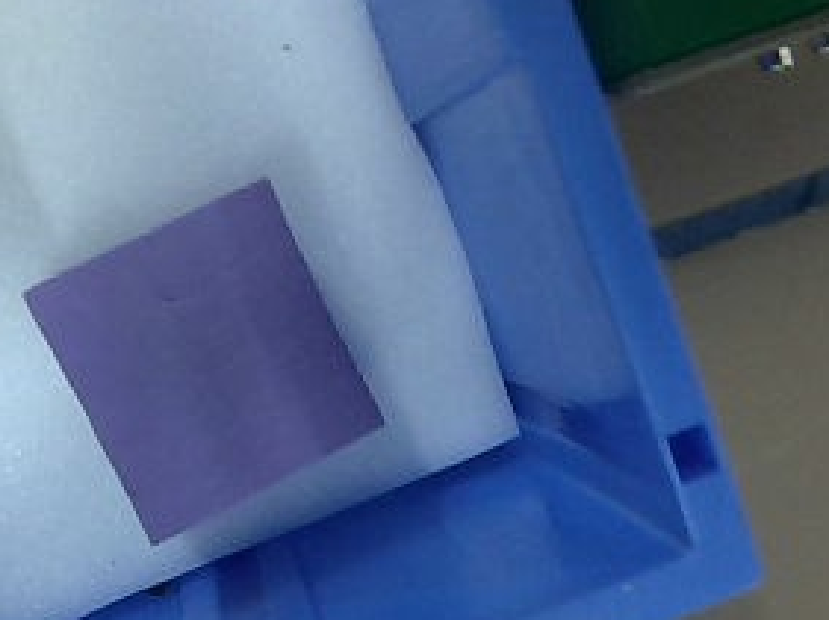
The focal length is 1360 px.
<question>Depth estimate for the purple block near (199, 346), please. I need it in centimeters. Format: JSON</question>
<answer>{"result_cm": 30.7}</answer>
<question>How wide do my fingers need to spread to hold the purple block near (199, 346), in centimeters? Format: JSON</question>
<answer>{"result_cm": 5.9}</answer>
